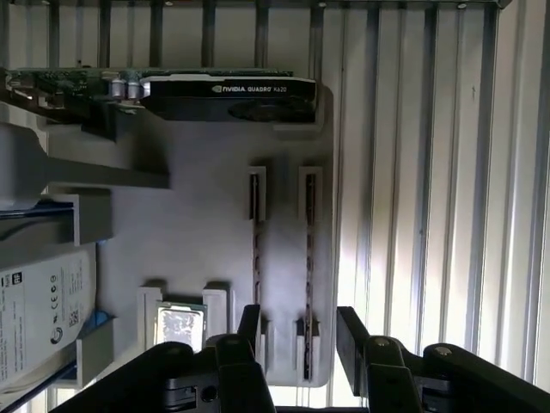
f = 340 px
What's the range from the camera to the graphics card at (172, 85) (m)? Reply in plain English.
Answer:
From the look of it, the graphics card at (172, 85) is 0.167 meters from the camera.
Next, the distance between the processor chip at (179, 327) and the graphics card at (172, 85). (in m) Reply in plain English.
Answer:
The real-world distance between the processor chip at (179, 327) and the graphics card at (172, 85) is approximately 0.161 meters.
How far away does the grey parts holder at (206, 214) sit from the point where this was shot (m)? Reply in plain English.
Answer:
Seen from the camera, the grey parts holder at (206, 214) lies at a depth of 0.242 meters.
Which of the two, the point at (439, 23) or the silver hard drive at (39, 311), is further from the camera? Reply in plain English.
Answer:
Measured from the camera, the farther of the point at (439, 23) and the silver hard drive at (39, 311) is the point at (439, 23).
Is the distance from the camera to the processor chip at (179, 327) greater than the distance to the point at (210, 89)? Answer yes or no.
Answer:
Yes.
Given 0.39 meters, is the point at (332, 171) nearer the camera than that? Answer yes or no.
Answer:
Yes.
distance camera the point at (320, 17)
(in m) Reply in plain English.
Answer:
The distance from the camera to the point at (320, 17) comes out to 0.238 meters.
What depth does the camera see the point at (92, 210) at (m)? Reply in plain English.
Answer:
The image puts the point at (92, 210) at a depth of 0.225 meters.
